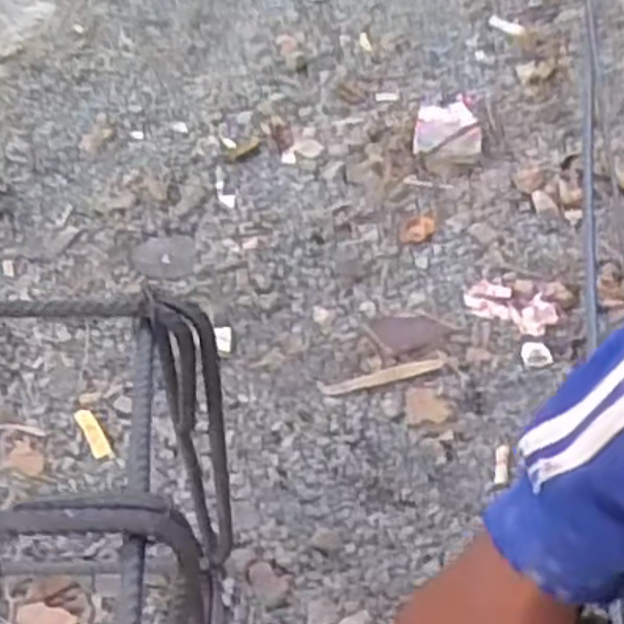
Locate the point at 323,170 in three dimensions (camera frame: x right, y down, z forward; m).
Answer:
(0.012, -0.157, 1.083)

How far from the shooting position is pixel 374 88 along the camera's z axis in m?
1.231

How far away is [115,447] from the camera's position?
0.778 metres

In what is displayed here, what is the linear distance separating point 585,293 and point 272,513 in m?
0.392

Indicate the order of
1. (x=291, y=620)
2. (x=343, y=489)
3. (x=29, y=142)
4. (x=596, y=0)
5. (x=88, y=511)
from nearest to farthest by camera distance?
(x=88, y=511) < (x=291, y=620) < (x=343, y=489) < (x=29, y=142) < (x=596, y=0)

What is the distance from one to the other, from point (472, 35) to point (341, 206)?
455 millimetres

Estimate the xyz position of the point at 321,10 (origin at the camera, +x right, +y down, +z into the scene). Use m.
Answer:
(0.012, -0.415, 1.367)

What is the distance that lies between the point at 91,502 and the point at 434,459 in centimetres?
42.1

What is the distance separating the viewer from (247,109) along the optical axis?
117.4cm

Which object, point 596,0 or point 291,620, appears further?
point 596,0

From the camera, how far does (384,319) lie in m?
0.873

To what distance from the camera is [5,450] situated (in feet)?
2.524

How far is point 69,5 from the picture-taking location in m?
1.337

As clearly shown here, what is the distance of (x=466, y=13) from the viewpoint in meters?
1.414

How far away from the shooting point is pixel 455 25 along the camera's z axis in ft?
4.524

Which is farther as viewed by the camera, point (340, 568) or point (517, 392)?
point (517, 392)

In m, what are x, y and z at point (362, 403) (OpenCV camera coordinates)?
(0.044, 0.080, 0.812)

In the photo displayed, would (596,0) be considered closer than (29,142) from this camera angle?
No

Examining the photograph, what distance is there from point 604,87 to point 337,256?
479 millimetres

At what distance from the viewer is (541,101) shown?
1.196 metres

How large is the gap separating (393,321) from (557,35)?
66.4 cm

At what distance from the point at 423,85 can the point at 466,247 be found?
0.348m

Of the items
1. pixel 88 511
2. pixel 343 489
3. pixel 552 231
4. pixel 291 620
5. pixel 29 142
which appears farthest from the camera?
pixel 29 142
